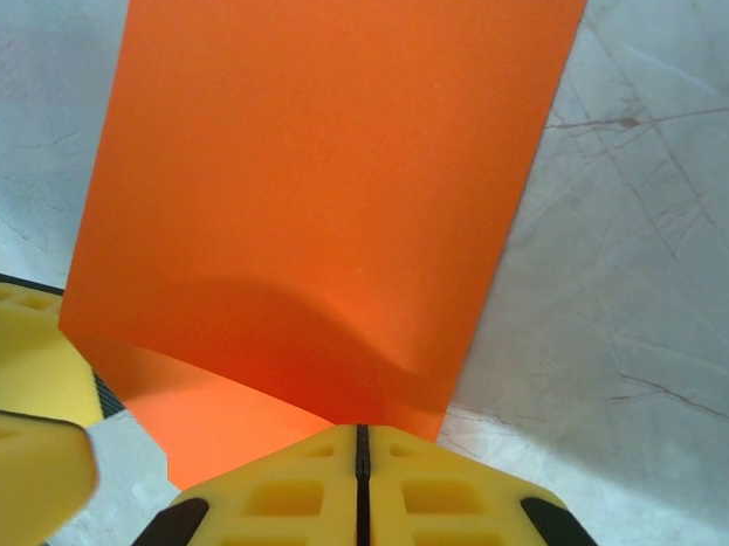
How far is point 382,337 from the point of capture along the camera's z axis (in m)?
0.103

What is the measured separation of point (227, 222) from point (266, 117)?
1.00 inches

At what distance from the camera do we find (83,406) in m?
0.132

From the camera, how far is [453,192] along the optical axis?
0.090 m

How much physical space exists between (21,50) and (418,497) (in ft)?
0.624

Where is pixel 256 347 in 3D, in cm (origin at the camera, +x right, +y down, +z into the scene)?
(-2.6, 1.8, 11.0)

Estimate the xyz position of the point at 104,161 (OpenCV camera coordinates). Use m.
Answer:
(-0.063, -0.027, 0.110)

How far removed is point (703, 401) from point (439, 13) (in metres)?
0.082

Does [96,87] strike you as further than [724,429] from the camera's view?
Yes

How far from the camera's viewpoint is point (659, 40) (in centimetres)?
6.9

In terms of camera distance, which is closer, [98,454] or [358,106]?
[358,106]

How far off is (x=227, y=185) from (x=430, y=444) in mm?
70

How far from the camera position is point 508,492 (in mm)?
64

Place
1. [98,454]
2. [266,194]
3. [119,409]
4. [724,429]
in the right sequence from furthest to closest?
[98,454]
[119,409]
[266,194]
[724,429]

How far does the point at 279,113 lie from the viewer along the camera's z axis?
0.325 feet

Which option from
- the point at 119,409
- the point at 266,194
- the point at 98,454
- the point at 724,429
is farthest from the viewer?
the point at 98,454

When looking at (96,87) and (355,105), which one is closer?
(355,105)

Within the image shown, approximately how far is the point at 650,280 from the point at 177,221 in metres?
0.098

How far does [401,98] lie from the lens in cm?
8.9

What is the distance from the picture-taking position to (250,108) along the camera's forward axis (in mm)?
100

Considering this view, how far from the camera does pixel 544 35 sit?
7.6 centimetres

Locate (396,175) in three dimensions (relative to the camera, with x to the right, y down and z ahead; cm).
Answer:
(0.6, -2.0, 9.3)

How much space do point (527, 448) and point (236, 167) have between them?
0.291 feet
